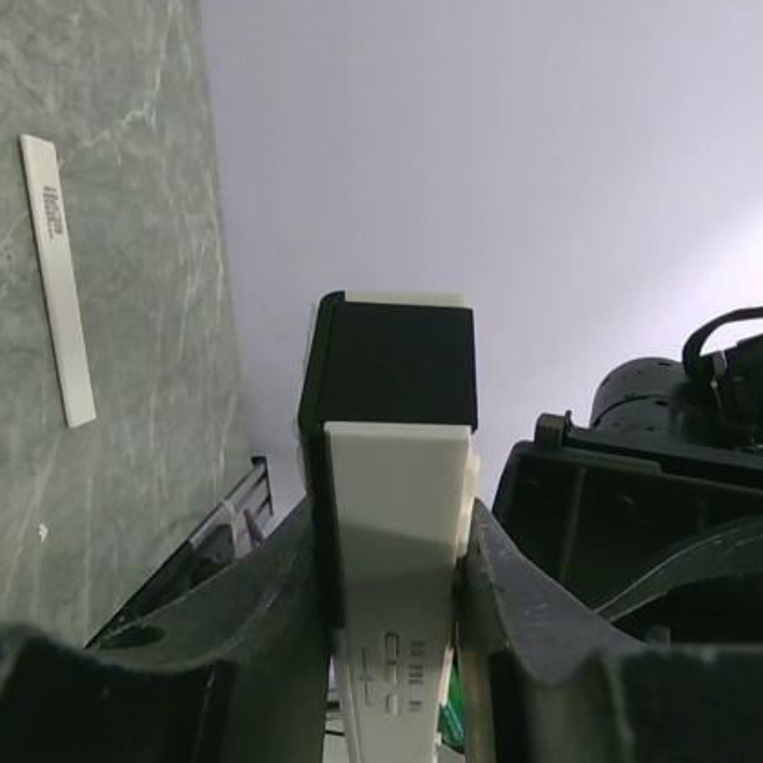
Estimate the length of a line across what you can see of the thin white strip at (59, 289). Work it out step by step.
Physical size ≈ 15.2 cm
Edges: (36, 138), (80, 424)
Apparent size = sqrt((80 - 36)^2 + (424 - 138)^2) = 289 px
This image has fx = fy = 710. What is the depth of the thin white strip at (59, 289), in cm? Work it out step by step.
Distance from the camera = focal length * physical size / apparent size = 710 * 15.2 / 289 = 37.3 cm
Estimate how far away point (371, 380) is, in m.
0.093
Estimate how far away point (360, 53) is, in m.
0.740
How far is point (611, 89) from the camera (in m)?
0.750
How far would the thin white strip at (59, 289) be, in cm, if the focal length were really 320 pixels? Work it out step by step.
Distance from the camera = focal length * physical size / apparent size = 320 * 15.2 / 289 = 16.8 cm
